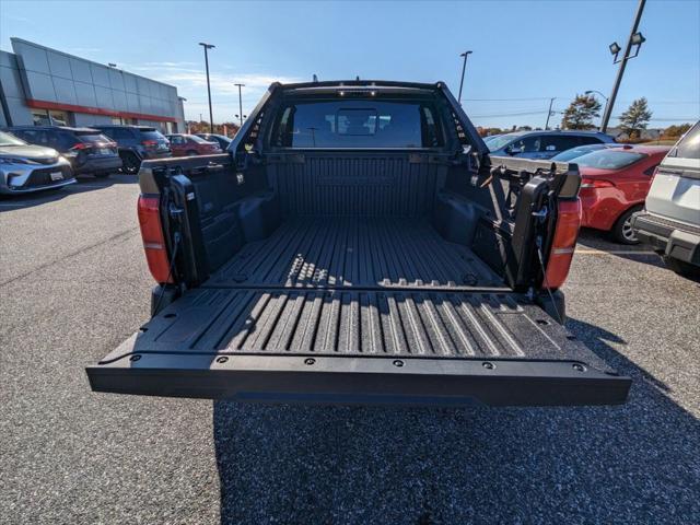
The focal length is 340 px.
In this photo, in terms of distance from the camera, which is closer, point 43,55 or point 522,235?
point 522,235

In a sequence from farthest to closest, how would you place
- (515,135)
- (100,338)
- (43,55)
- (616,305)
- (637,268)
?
1. (43,55)
2. (515,135)
3. (637,268)
4. (616,305)
5. (100,338)

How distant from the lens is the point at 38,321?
3.40m

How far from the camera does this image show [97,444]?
205 centimetres

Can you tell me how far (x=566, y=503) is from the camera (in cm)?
174

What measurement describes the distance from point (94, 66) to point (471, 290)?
38.3 m

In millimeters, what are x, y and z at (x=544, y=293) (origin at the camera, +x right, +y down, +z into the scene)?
(1190, 191, 2100)

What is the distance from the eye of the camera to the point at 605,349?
304 cm

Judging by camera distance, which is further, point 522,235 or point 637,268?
point 637,268

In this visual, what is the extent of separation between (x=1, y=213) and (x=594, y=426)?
36.3 ft

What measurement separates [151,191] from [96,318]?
2323mm

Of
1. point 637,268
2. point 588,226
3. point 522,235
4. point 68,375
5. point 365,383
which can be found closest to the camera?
point 365,383

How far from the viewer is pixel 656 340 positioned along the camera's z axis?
3193 mm

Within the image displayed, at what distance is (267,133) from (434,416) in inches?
132

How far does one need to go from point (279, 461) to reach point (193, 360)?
2.91 ft

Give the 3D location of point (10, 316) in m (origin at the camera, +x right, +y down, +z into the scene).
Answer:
(-3.46, 0.55, 3.49)

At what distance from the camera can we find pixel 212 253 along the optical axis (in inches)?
98.5

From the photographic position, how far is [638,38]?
11.9m

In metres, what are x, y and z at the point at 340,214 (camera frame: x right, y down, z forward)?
(-0.11, -0.59, 4.22)

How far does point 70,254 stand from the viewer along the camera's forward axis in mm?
5301

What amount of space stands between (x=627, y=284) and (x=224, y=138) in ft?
72.8

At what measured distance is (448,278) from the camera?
98.6 inches

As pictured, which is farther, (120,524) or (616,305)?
(616,305)
